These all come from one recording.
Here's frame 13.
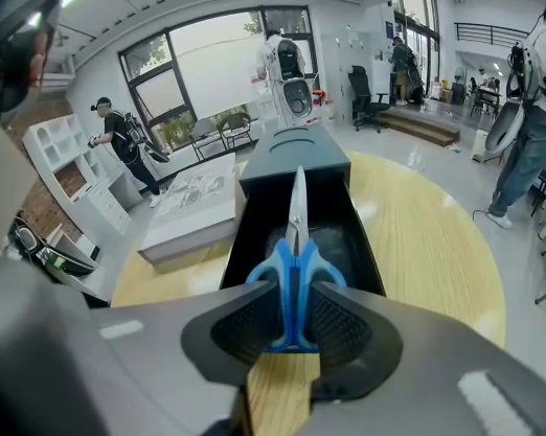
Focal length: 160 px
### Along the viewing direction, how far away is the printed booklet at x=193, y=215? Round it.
0.2 metres.

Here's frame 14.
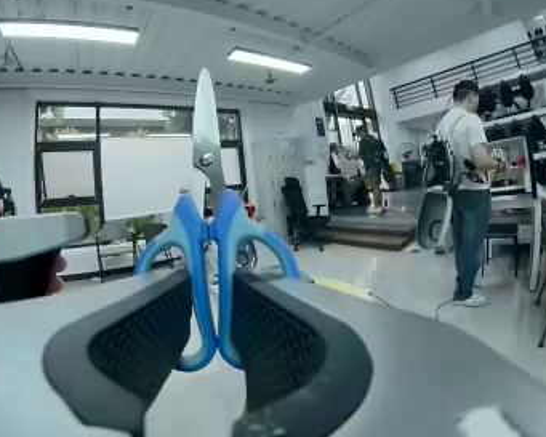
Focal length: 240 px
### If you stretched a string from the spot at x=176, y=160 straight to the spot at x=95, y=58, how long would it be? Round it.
2.0 metres.

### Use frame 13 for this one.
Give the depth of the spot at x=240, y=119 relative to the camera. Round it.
2.3 metres.

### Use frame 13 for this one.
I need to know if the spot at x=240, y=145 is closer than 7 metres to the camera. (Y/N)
Y.

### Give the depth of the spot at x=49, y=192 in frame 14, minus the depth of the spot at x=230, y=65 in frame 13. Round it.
0.5 metres.

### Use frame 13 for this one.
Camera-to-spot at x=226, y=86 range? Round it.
2.2 metres.

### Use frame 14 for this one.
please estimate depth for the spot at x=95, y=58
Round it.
1.9 metres.

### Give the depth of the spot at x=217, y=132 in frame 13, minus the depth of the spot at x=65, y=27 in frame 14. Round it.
1.5 metres.

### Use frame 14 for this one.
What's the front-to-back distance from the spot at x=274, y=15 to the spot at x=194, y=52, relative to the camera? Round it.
0.4 metres.

